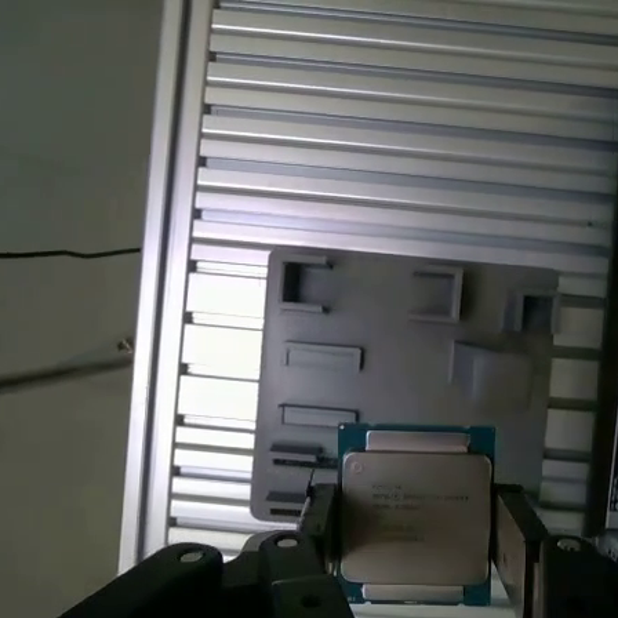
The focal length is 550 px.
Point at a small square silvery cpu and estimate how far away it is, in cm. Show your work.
Pixel: (415, 482)
Opposite edges: (414, 601), (417, 426)
Size in pixels = √((417 - 414)² + (601 - 426)²) = 175 px
Actual size ≈ 5.0 cm
Distance from the camera = focal length · actual size / size in pixels = 550 · 5.0 / 175 = 15.7 cm
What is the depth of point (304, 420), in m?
0.404
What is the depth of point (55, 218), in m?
1.254
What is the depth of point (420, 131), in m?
0.412
